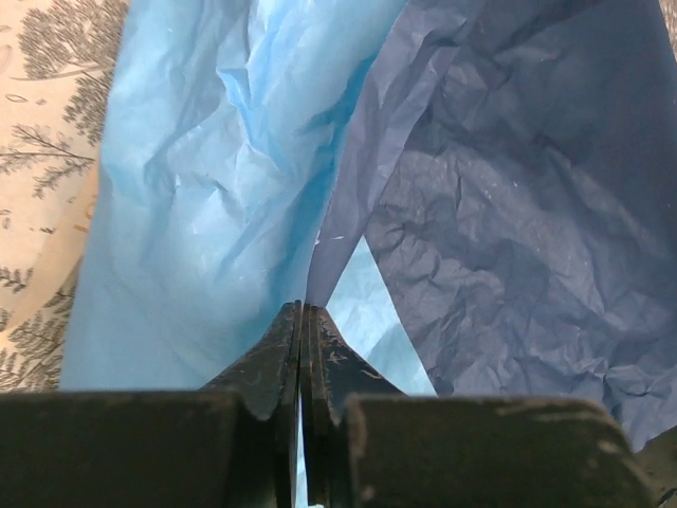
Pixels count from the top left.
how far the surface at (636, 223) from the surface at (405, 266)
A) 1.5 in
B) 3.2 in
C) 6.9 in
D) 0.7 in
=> C) 6.9 in
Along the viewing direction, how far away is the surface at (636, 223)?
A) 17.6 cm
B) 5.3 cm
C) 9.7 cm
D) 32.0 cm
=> D) 32.0 cm
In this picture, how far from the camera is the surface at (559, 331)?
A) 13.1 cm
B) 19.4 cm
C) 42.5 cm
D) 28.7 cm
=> D) 28.7 cm
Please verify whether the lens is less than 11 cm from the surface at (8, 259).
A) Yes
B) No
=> B) No
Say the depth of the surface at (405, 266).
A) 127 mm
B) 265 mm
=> B) 265 mm
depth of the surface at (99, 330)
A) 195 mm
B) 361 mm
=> A) 195 mm
